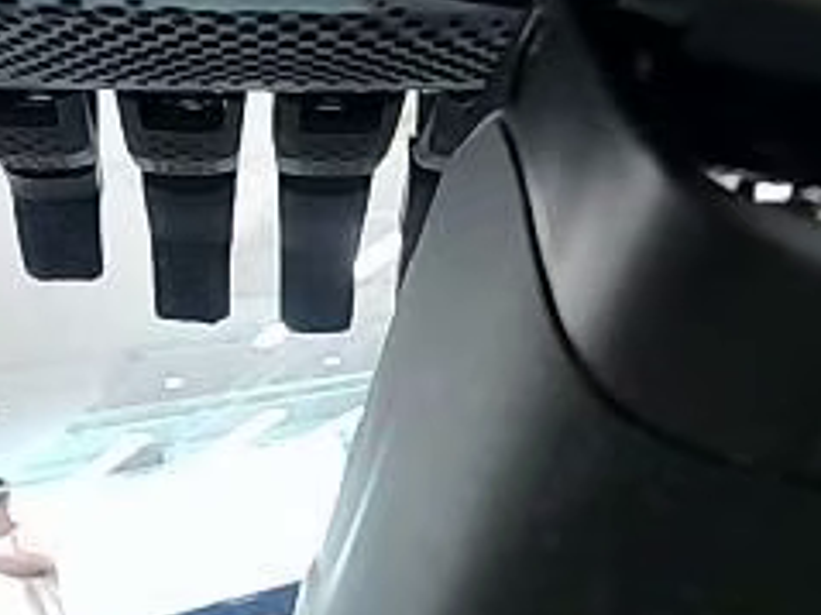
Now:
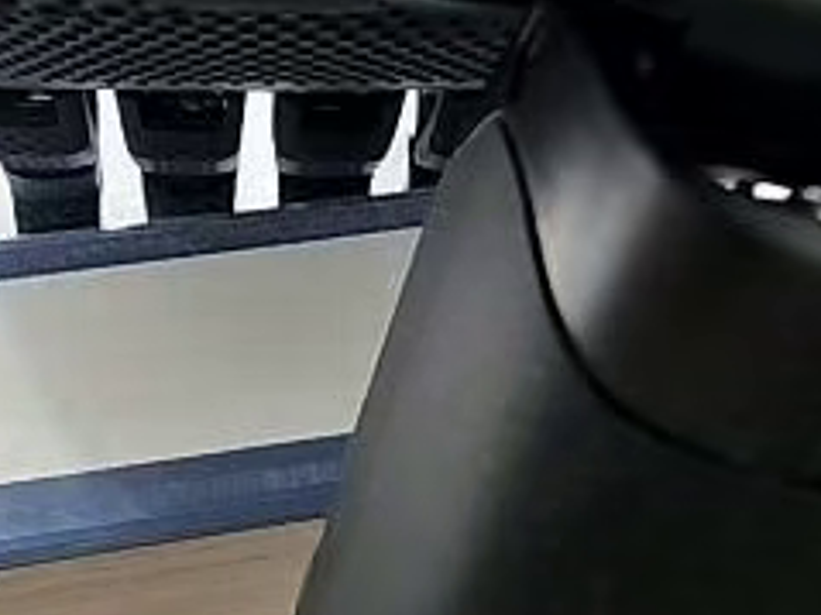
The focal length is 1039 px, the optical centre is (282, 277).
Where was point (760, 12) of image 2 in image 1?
on the gripper
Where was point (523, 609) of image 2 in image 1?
on the gripper
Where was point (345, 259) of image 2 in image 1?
hidden
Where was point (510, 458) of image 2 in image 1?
on the gripper
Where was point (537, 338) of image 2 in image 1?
on the gripper
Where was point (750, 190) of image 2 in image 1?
on the gripper
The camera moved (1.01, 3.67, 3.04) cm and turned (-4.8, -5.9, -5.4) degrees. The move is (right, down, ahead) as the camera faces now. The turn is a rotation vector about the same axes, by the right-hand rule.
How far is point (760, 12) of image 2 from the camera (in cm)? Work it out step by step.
Match in image 1: it moves with the camera, so can't triangulate
Depth by eye ~ 5.4 cm
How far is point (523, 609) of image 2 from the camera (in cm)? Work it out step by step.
Match in image 1: it moves with the camera, so can't triangulate
Depth by eye ~ 6.2 cm
